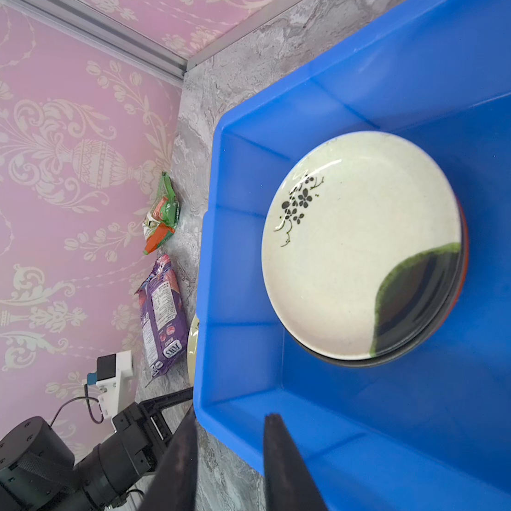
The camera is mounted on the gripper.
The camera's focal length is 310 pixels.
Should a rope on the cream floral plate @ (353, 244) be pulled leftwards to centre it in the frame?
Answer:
yes
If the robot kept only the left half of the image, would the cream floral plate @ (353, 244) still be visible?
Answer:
no
